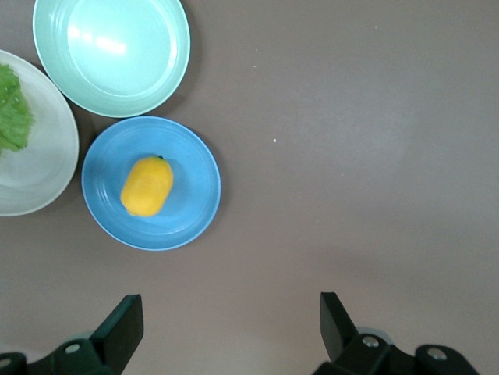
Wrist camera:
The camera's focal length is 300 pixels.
Straight-line distance, gripper fingertips to the blue plate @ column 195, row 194? Use mm. Reply in plain English.
=> Roughly 300mm.
Up or down from the gripper's aim in the wrist cam: how far to the lemon? Use mm. Reply in plain English.
=> Offset is 36mm up.
The lemon, left or right of the fingertips, and how much? Use mm. Reply in plain English.
=> My estimate is 122mm to the left.
remaining end effector advance to the lemon? Use mm. Reply in plain English.
=> Looks like 234mm.
